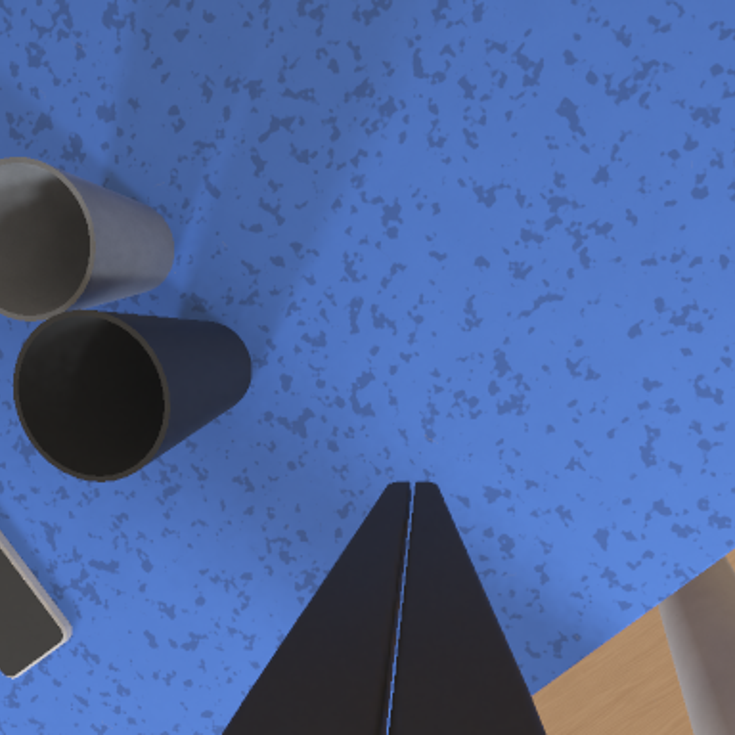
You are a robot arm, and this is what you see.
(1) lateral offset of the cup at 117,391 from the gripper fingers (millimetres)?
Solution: Around 191 mm to the left.
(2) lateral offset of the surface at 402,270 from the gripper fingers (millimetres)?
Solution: Around 22 mm to the left.
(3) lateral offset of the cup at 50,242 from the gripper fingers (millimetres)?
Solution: Around 237 mm to the left.
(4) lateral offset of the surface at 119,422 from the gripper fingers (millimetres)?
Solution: Around 185 mm to the left.
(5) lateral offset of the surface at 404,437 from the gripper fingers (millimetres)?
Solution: Around 22 mm to the left.
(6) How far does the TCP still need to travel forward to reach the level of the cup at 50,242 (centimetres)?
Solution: The cup at 50,242 is 26.9 cm ahead.
